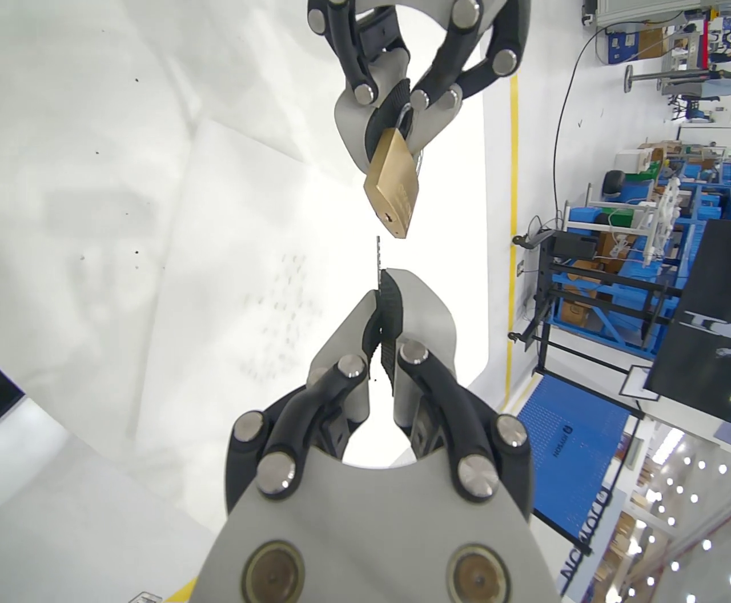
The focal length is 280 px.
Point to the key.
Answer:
(377, 257)

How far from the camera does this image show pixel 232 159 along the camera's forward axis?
0.22m

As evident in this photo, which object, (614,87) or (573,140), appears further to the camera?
(614,87)

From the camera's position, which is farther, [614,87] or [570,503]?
[614,87]

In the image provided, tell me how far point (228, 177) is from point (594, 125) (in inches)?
144.05

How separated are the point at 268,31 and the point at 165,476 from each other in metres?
0.44

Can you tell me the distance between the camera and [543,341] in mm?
2794

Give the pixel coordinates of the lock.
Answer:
[393,188]

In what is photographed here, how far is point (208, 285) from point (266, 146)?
0.14m

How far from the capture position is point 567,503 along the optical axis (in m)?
2.23

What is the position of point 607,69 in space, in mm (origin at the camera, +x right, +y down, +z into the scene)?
(2346, -2212, 2461)

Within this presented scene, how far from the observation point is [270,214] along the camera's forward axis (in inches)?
10.05

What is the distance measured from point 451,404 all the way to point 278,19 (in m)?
0.31

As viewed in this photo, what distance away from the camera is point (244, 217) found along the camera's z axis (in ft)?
0.79

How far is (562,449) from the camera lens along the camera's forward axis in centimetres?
256.7

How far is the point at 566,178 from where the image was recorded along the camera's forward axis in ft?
8.01

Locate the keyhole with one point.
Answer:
(388,218)

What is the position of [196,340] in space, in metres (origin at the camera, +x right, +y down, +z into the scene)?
(-0.165, 0.047, 0.246)

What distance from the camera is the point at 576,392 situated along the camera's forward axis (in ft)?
9.56

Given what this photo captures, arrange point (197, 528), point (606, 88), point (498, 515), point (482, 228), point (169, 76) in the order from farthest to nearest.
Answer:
point (606, 88), point (482, 228), point (197, 528), point (169, 76), point (498, 515)
